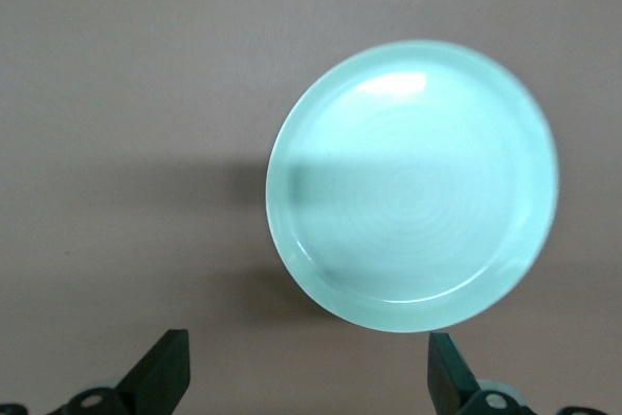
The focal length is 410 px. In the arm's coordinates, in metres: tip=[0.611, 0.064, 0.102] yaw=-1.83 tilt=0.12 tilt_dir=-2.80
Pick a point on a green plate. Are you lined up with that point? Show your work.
Green plate: at (412, 184)
Spot straight below the gripper: (308, 248)
Gap right in the image ≈ 0.071 m
Gap up in the image ≈ 0.041 m
Image right, in the arm's axes = (cos(yaw), sin(yaw)) = (cos(-1.83), sin(-1.83)) = (-0.256, -0.967)
Image up, in the arm's axes = (-sin(yaw), cos(yaw)) = (0.967, -0.256)
Move = gap right * image right + gap up * image up = 0.071 * (-0.256, -0.967) + 0.041 * (0.967, -0.256) = (0.021, -0.079) m
Goal = tip + move = (0.611, 0.064) + (0.021, -0.079) = (0.632, -0.015) m
Distance to move = sqrt(0.021^2 + (-0.079)^2) = 0.082 m
Lined up (within 0.02 m)? 0.082 >= 0.02, so no
